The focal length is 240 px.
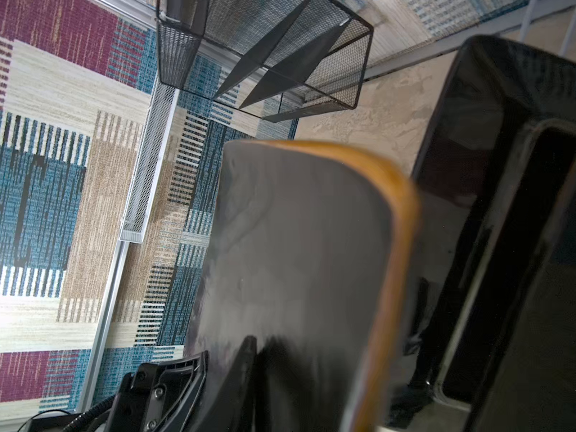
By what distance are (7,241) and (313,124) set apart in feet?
2.60

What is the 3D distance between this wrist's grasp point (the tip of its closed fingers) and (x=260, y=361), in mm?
11

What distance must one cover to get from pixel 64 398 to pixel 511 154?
1.07 meters

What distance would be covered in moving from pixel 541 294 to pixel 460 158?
7.0cm

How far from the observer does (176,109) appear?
0.66m

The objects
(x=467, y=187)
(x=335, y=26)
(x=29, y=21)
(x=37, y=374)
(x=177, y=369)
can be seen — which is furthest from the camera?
(x=37, y=374)

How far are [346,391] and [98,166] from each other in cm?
75.6

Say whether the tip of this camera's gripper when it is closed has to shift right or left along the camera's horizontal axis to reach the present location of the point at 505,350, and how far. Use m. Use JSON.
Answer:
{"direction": "right", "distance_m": 0.081}

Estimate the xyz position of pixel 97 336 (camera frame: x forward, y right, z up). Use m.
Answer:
(0.676, -0.539, -0.318)

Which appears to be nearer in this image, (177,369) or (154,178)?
(177,369)

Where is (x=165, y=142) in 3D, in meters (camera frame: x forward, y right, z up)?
(0.634, -0.325, 0.180)

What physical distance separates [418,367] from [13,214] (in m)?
0.83

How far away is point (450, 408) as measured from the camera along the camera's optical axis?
0.14 m

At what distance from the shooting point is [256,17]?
0.50 m

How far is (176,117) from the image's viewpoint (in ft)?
2.19

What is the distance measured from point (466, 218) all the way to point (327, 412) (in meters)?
0.12

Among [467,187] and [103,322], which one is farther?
[103,322]

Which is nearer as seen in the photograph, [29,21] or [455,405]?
[455,405]

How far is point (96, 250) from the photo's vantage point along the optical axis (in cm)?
64.6

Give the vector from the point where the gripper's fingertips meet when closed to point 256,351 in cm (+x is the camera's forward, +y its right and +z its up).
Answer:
(0.2, -1.1, -0.1)

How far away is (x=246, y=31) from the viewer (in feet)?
1.82

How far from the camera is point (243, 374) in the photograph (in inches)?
2.87

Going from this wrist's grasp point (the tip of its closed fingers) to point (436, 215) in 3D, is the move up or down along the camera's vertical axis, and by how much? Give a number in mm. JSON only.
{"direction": "up", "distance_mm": 50}

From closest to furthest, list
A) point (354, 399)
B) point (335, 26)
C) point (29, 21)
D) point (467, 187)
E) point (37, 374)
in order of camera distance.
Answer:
point (354, 399) → point (467, 187) → point (335, 26) → point (29, 21) → point (37, 374)

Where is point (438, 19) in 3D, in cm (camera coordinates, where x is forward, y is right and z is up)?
(37.7, 23.2, 28.3)

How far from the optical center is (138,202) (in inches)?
24.20

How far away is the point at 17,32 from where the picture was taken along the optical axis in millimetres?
496
